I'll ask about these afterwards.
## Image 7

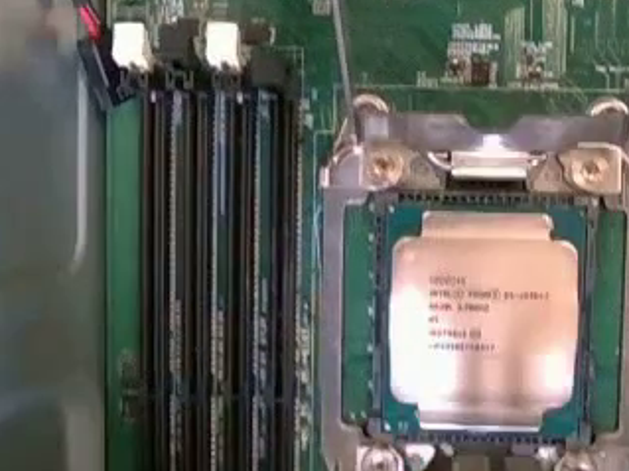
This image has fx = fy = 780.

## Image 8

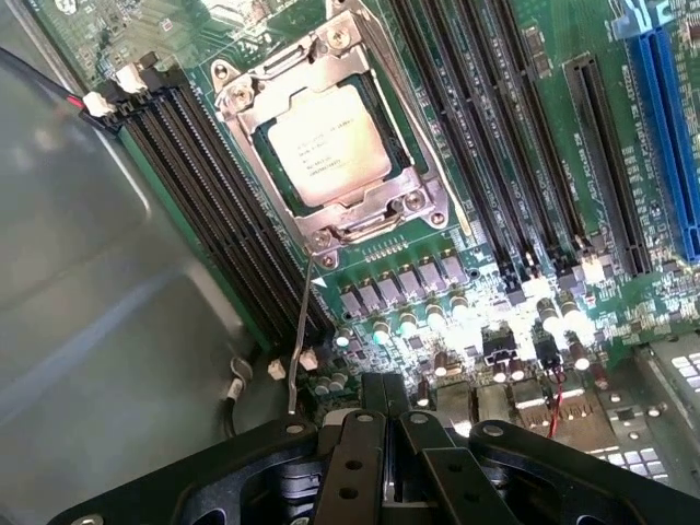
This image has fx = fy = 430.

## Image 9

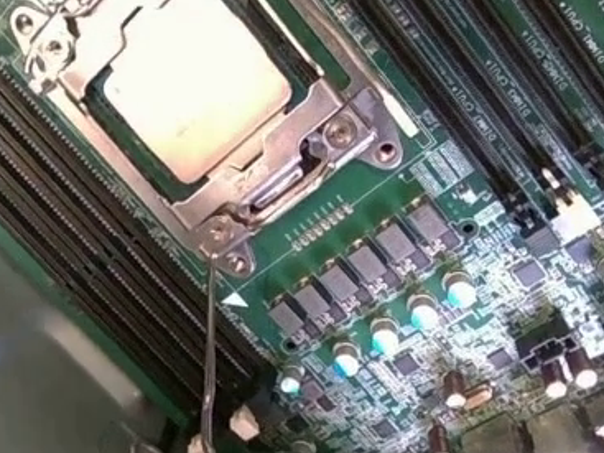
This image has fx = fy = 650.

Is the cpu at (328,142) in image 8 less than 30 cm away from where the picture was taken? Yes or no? Yes.
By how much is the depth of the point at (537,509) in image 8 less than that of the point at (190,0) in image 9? 8.3 cm.
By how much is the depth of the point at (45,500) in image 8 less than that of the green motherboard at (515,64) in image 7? 4.9 cm.
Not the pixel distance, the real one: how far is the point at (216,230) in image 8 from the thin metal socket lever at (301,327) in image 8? Approx. 6.4 cm.
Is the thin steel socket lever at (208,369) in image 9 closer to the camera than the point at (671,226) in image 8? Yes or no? No.
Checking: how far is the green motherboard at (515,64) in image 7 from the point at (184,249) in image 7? Approx. 9.0 cm.
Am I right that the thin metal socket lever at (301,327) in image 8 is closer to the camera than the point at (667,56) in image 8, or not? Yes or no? No.
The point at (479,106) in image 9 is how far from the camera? Approx. 18.0 cm.
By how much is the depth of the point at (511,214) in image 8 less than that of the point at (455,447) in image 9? 3.9 cm.
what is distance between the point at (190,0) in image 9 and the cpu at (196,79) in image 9 Approx. 2.0 cm.
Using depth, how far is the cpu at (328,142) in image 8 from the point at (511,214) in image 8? Approx. 8.2 cm.
